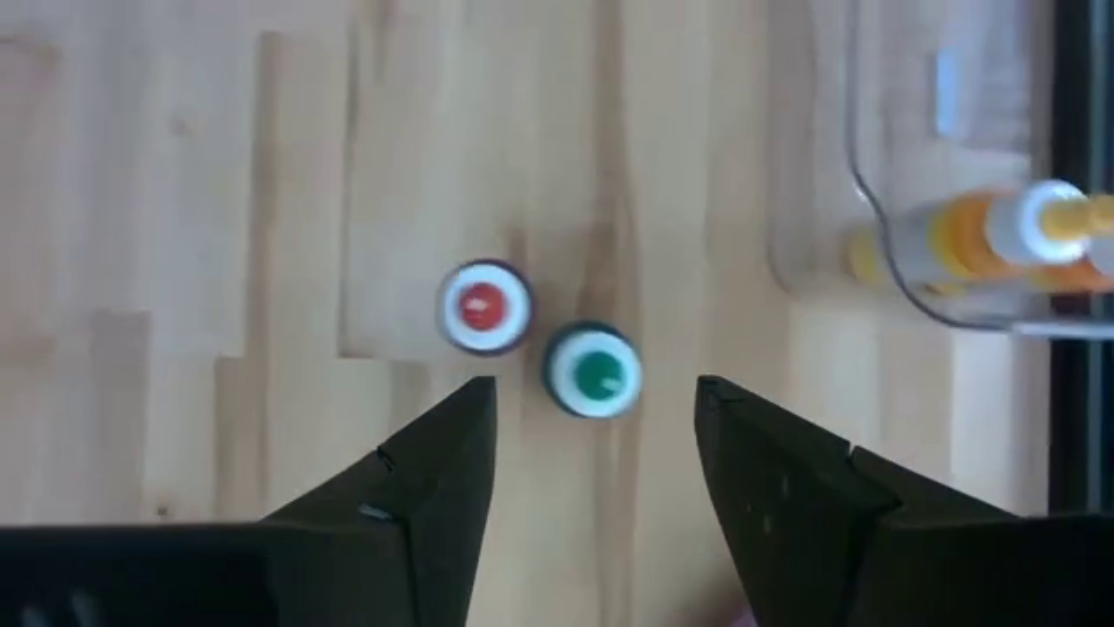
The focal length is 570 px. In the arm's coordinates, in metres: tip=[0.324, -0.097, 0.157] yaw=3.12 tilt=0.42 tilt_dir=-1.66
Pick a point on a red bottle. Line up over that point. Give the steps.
Red bottle: at (483, 309)
Spot straight below the gripper: (581, 385)
Offset right in the image ≈ -0.031 m
Offset up in the image ≈ 0.024 m
Image right, in the arm's axes = (cos(yaw), sin(yaw)) = (cos(3.12), sin(3.12)) = (-1.000, 0.022)
Image up, in the arm's axes = (-sin(yaw), cos(yaw)) = (-0.022, -1.000)
Move = offset right × image right + offset up × image up = -0.031 × (-1.000, 0.022) + 0.024 × (-0.022, -1.000) = (0.030, -0.025) m
Target = tip + move = (0.324, -0.097) + (0.030, -0.025) = (0.354, -0.122) m
Distance to move = √(0.030² + (-0.025)²) = 0.039 m
Lined up before the move (within 0.02 m)? 0.039 ≥ 0.02, so no
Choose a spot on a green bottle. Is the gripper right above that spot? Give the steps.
Green bottle: at (594, 373)
Spot straight below the gripper: (581, 385)
Offset right in the image ≈ 0.004 m
Offset up in the image ≈ 0.004 m
Image right, in the arm's axes = (cos(yaw), sin(yaw)) = (cos(3.12), sin(3.12)) = (-1.000, 0.022)
Image up, in the arm's axes = (-sin(yaw), cos(yaw)) = (-0.022, -1.000)
Move = offset right × image right + offset up × image up = 0.004 × (-1.000, 0.022) + 0.004 × (-0.022, -1.000) = (-0.004, -0.004) m
Target = tip + move = (0.324, -0.097) + (-0.004, -0.004) = (0.320, -0.101) m
Distance to move = √((-0.004)² + (-0.004)²) = 0.006 m
Lined up (within 0.02 m)? 0.006 < 0.02, so yes
